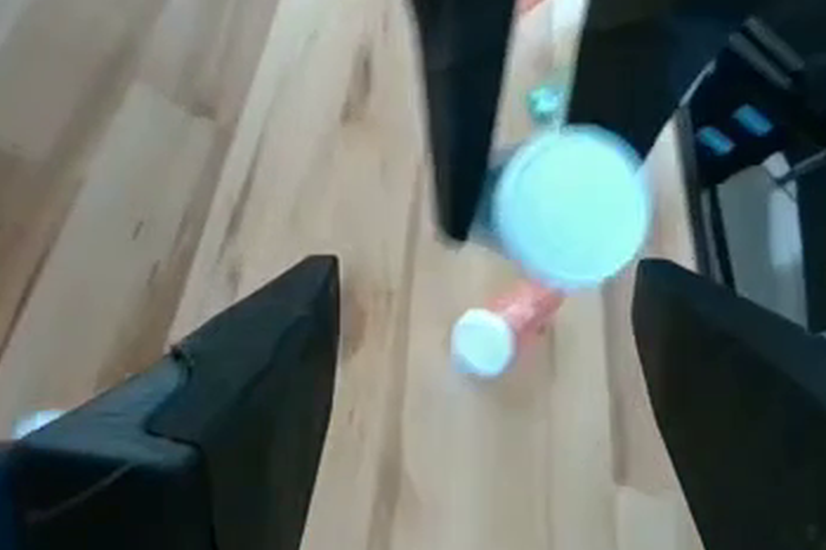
- sideways move to the cap at pixel x=572, y=204: right by 1.2 cm
- the cap at pixel x=572, y=204 ahead of fingertips along the gripper's axis: 1.8 cm
